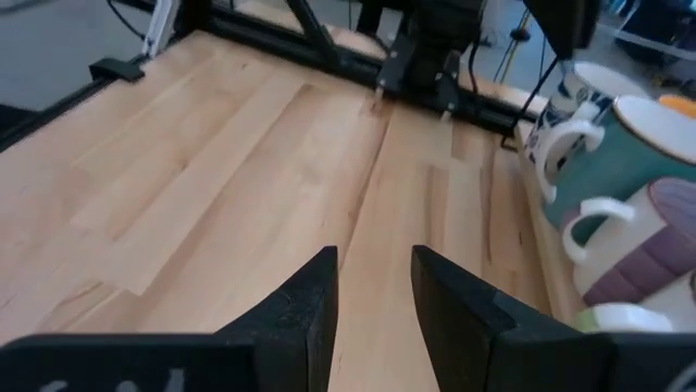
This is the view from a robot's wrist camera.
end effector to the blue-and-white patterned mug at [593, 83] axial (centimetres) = 28.7
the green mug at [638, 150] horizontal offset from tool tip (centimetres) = right: 22.7
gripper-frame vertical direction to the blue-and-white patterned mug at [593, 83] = up
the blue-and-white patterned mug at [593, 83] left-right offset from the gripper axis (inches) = right: 9.8
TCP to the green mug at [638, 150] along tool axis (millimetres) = 182
